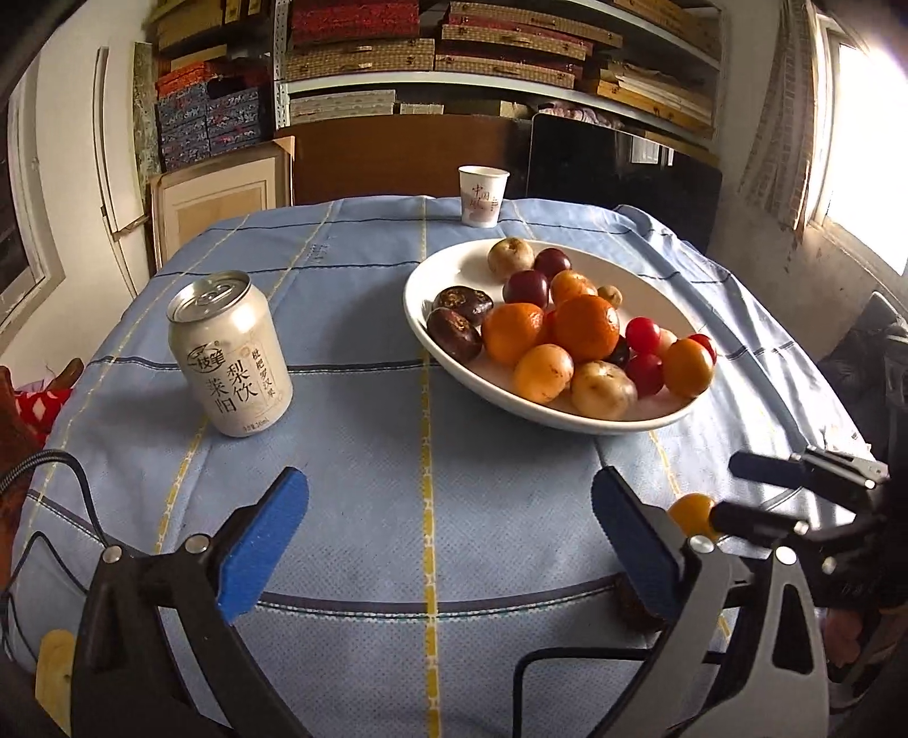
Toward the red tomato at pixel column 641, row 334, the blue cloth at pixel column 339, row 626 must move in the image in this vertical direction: up.
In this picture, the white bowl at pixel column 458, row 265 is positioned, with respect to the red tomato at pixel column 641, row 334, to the left.
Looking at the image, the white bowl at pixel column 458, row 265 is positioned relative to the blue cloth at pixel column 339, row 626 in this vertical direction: up.
